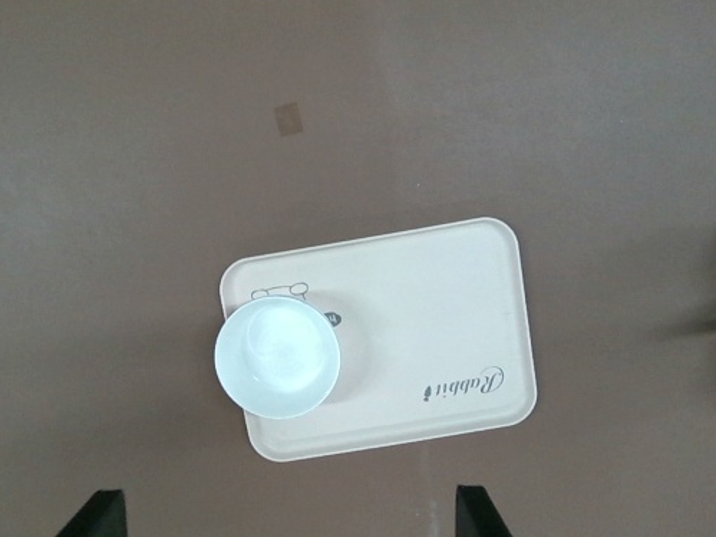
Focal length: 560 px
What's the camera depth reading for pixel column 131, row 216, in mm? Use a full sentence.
Measured from the camera, pixel column 131, row 216 is 559mm away.
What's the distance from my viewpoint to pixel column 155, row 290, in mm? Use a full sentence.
The camera is separated from pixel column 155, row 290 by 566mm.
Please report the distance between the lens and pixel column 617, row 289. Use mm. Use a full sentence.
Relative to the camera, pixel column 617, row 289 sits at a depth of 584mm.
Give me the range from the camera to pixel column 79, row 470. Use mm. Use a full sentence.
Along the camera's viewing axis, pixel column 79, row 470 is 581mm out.
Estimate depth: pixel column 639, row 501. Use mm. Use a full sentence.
In camera coordinates, pixel column 639, row 501 has a depth of 606mm.
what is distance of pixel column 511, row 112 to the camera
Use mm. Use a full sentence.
In this image, the depth of pixel column 511, row 112 is roughly 563mm.
